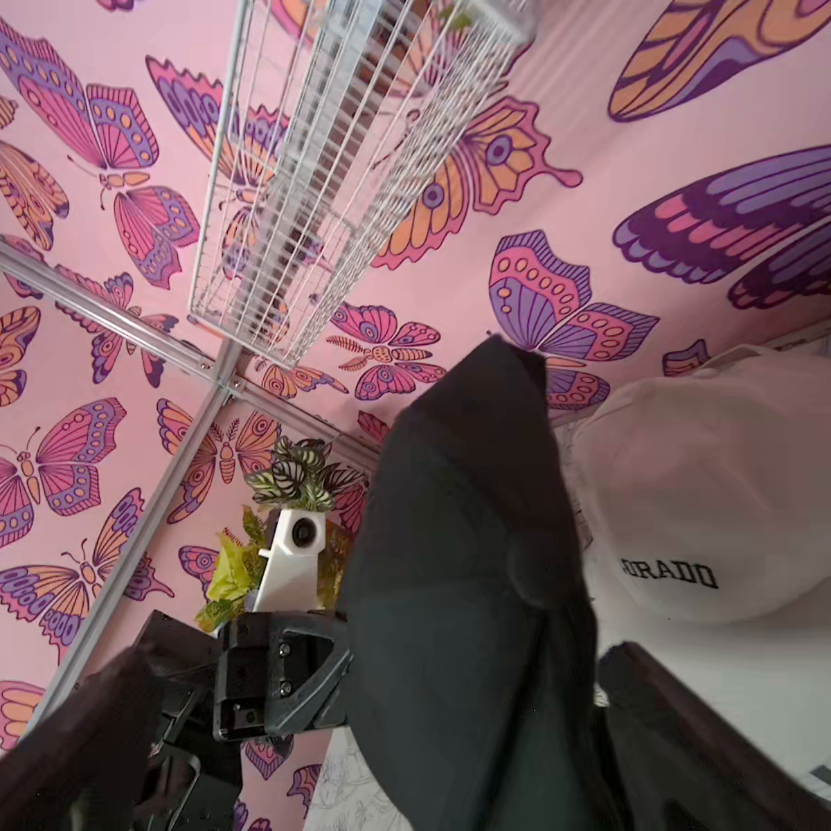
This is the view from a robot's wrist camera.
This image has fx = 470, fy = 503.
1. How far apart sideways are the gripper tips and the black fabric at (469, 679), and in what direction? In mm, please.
right 26
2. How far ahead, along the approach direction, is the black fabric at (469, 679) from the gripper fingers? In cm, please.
2.6
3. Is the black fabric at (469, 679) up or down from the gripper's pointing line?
down
